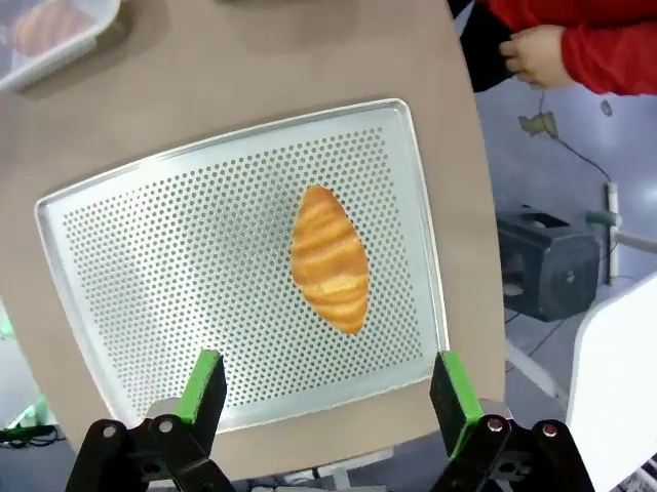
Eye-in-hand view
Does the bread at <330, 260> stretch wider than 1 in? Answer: yes
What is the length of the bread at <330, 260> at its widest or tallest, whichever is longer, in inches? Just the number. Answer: 4.8
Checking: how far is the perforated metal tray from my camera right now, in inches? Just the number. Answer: 13.7
